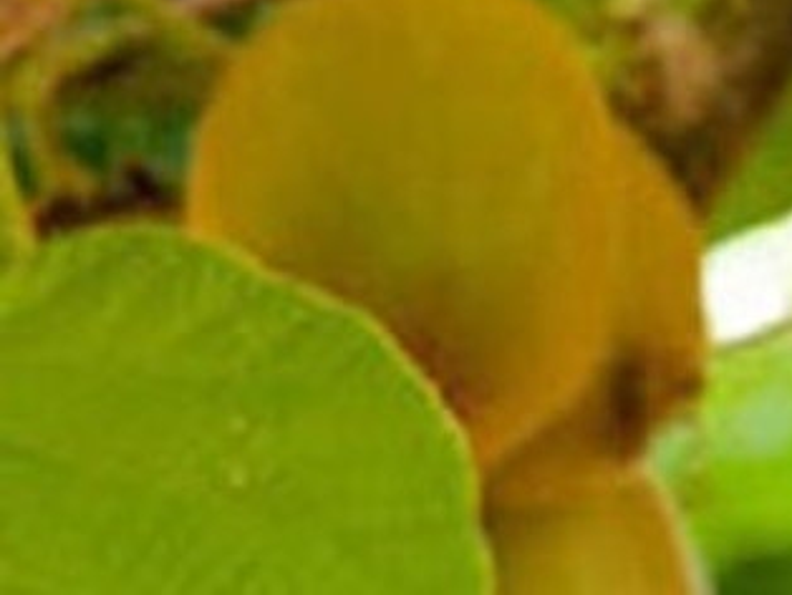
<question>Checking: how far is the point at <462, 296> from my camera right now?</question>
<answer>848 mm</answer>
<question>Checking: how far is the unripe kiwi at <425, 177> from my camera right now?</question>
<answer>853 mm</answer>
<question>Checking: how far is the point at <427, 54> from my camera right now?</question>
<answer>868 mm</answer>
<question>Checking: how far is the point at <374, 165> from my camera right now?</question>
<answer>853 mm</answer>
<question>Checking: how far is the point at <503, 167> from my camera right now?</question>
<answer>856 mm</answer>
